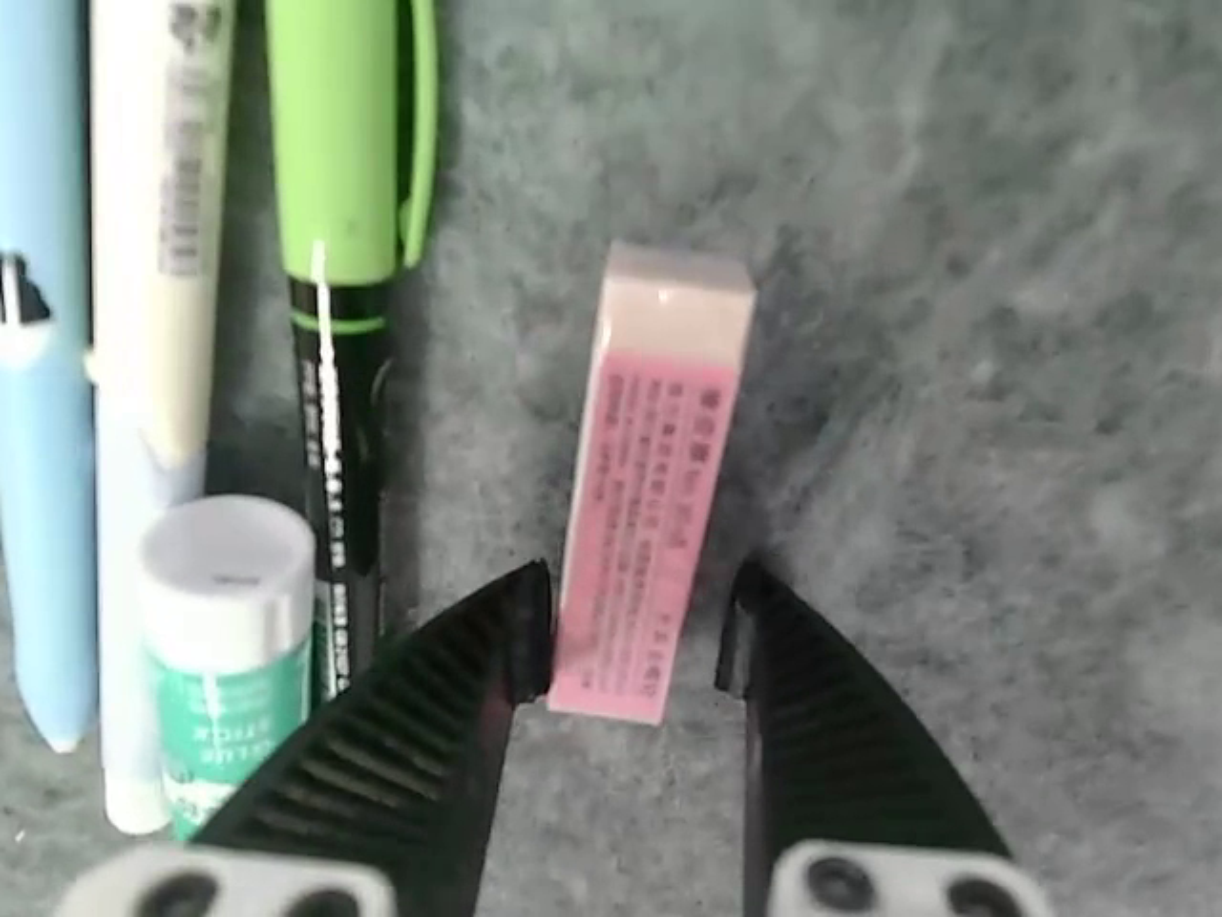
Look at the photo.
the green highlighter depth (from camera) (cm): 8.7
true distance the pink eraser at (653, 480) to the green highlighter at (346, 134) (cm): 4.8
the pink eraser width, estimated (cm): 1.6
